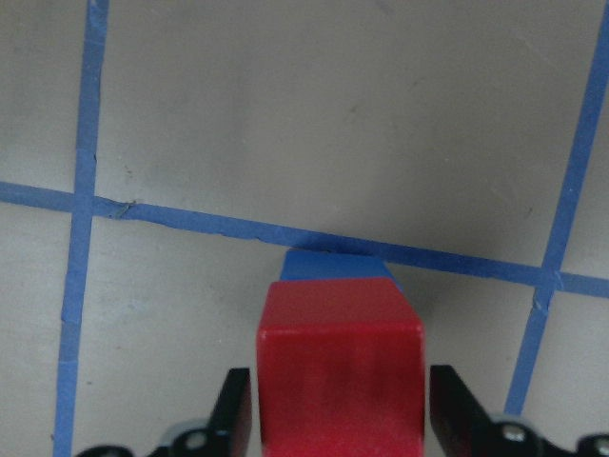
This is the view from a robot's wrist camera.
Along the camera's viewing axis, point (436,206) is 22.0 centimeters out.
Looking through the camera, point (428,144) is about 21.5 centimeters away.
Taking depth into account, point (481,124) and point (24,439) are 29.3 centimeters apart.
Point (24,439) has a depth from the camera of 23.9 centimeters.
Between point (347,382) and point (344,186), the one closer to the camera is point (347,382).
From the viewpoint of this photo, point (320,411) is 13.4 centimeters away.
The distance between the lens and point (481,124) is 21.4 centimeters.
